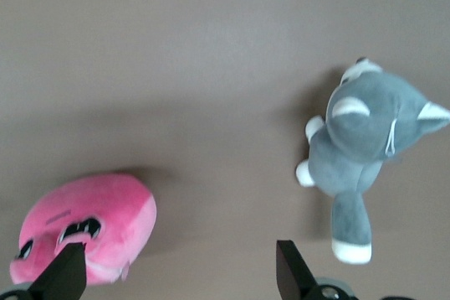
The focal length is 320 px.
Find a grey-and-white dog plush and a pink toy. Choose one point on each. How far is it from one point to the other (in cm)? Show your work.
Grey-and-white dog plush: at (378, 115), depth ≈ 37.1 cm
Pink toy: at (104, 211), depth ≈ 39.5 cm
Difference across the image ≈ 34.3 cm
Depth difference = 39.5 − 37.1 = 2.4 cm
Distance = √(difference across the image² + depth difference²) = √(34.3² + 2.4²) = 34.4 cm
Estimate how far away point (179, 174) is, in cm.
52.5
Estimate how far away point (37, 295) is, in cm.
11.6
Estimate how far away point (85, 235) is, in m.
0.34
